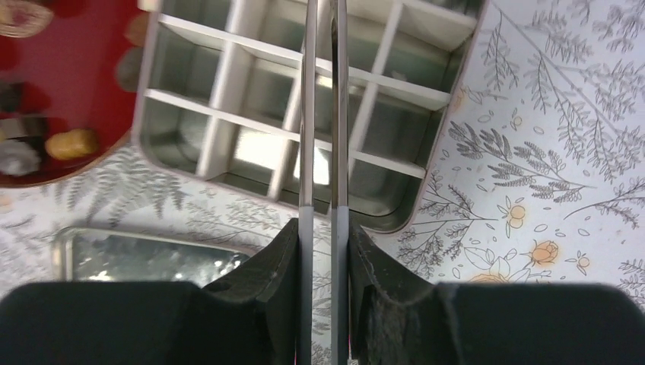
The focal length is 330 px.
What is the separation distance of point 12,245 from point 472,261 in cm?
39.4

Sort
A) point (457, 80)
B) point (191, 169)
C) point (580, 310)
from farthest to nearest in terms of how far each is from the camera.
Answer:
point (191, 169) → point (457, 80) → point (580, 310)

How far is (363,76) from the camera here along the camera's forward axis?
0.626 feet

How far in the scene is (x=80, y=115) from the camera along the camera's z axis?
10.22 inches

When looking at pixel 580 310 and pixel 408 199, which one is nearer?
pixel 580 310

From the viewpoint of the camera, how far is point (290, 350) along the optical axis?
0.089 metres

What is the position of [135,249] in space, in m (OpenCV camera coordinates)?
(-0.161, 0.054, 0.276)

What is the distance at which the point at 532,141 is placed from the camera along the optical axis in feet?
0.777

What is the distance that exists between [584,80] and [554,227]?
107mm

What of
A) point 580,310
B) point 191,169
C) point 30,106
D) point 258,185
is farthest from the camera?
point 30,106

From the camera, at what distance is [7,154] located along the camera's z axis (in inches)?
9.71

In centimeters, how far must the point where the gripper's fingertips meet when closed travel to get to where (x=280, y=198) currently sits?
7.3

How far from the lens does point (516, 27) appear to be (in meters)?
0.226

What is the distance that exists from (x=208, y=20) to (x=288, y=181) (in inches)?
5.22

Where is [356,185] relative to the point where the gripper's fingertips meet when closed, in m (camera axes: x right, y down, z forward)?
(0.024, -0.019, 0.103)

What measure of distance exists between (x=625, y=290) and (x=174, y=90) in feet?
1.201

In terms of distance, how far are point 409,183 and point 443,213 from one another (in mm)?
39

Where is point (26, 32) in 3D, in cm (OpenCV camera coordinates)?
(-23.2, -11.9, 25.3)

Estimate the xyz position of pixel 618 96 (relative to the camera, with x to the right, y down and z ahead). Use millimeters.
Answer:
(205, -63, 227)

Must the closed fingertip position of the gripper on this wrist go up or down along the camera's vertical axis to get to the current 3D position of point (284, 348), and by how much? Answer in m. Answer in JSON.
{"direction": "down", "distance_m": 0.019}

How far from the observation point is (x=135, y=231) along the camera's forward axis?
10.85 inches

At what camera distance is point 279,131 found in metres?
0.200

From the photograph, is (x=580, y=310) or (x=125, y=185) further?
(x=125, y=185)

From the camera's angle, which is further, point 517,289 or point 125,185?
point 125,185

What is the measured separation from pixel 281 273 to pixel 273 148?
0.179 metres

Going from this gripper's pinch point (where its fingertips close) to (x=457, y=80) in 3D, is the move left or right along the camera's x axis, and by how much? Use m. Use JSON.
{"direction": "right", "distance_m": 0.076}

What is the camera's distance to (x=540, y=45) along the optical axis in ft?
0.743
